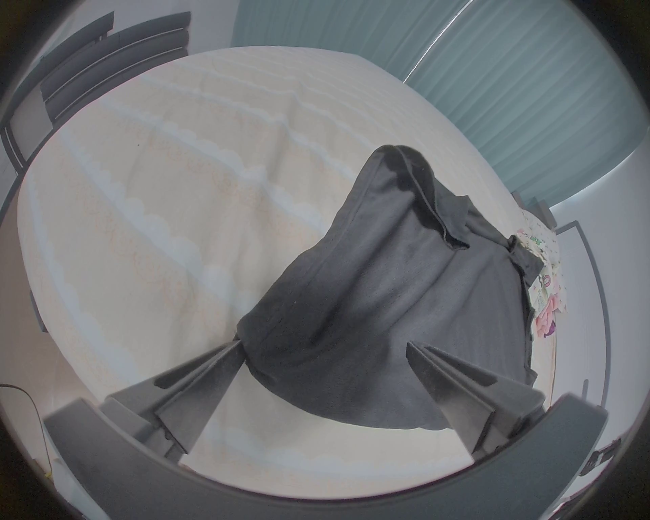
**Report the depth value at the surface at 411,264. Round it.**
0.14 m

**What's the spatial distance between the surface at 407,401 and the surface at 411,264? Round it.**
0.11 m

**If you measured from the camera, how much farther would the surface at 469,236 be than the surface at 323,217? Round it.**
0.08 m

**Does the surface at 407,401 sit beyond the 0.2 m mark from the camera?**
Nope

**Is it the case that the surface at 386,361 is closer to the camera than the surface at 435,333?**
Yep

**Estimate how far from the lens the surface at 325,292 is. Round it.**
0.11 m

